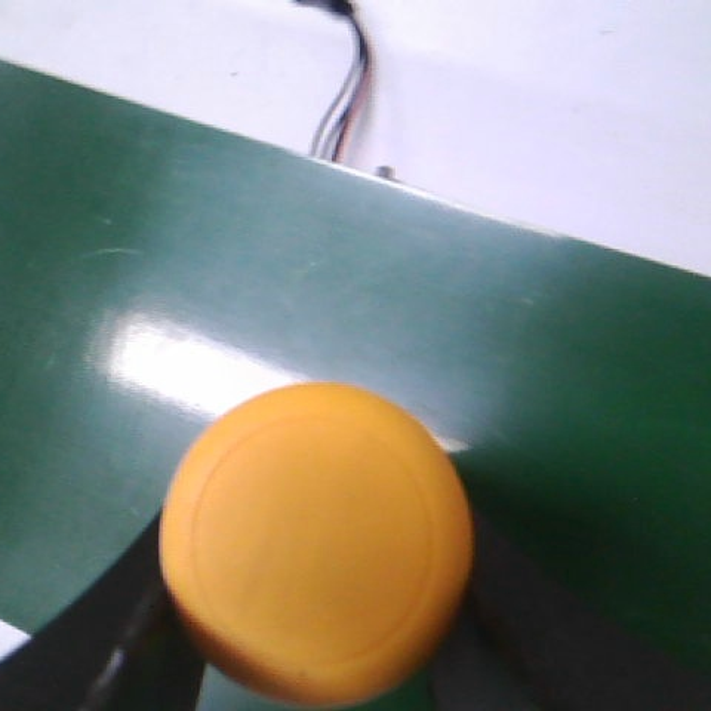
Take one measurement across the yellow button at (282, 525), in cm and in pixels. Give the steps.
Physical span ≈ 3.5 cm
Opposite edges: (177, 473), (455, 612)
Apparent span = √((455 - 177)² + (612 - 473)²) = 311 px
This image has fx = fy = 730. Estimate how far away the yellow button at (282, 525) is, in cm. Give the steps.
Distance from the camera = focal length · physical span / apparent span = 730 · 3.5 / 311 = 8.2 cm
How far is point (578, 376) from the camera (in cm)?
18.1
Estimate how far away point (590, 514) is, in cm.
17.5
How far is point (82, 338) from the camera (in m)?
0.21
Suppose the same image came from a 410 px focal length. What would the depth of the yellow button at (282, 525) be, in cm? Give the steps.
Distance from the camera = focal length · physical span / apparent span = 410 · 3.5 / 311 = 4.6 cm
